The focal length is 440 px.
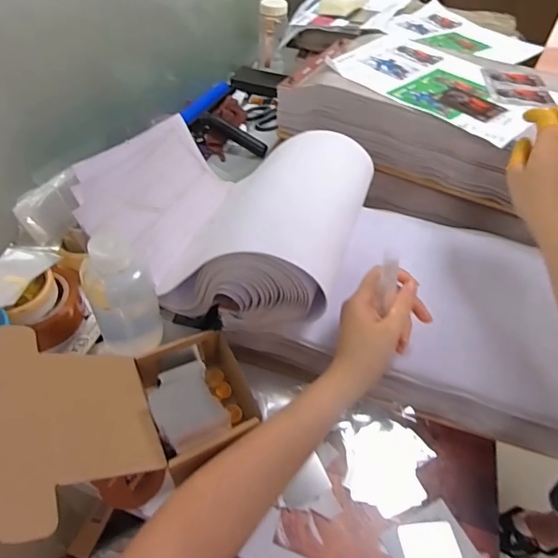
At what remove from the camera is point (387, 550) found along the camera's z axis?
16.65 inches

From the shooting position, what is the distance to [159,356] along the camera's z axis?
0.491 meters

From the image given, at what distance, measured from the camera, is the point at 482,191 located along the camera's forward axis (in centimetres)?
62.5

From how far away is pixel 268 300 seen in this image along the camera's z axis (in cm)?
46.4

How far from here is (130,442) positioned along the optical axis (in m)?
0.393

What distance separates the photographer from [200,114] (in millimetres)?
831

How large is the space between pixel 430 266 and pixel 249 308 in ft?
0.888

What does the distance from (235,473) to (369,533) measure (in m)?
0.142

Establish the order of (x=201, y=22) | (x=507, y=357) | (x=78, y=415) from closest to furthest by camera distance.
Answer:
(x=78, y=415), (x=507, y=357), (x=201, y=22)

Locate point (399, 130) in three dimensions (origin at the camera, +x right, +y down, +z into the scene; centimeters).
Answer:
(17.0, -21.0, 61.6)

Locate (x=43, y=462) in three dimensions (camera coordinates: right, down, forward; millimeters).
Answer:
(-181, 141, 333)

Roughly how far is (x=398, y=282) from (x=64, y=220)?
452mm

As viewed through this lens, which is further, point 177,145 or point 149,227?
point 177,145

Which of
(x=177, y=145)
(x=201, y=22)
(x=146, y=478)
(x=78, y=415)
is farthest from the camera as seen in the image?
(x=201, y=22)

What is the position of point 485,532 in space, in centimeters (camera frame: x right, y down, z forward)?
(19.5, 24.0, 44.3)

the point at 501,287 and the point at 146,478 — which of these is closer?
the point at 146,478

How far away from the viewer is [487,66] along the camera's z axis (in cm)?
71.2

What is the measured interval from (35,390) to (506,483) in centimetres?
114.2

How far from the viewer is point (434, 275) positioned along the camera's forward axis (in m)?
0.594

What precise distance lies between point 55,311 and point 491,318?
21.11 inches

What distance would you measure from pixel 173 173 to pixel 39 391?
39.7cm

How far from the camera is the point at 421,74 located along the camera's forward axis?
0.678 metres

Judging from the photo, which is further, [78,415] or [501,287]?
[501,287]
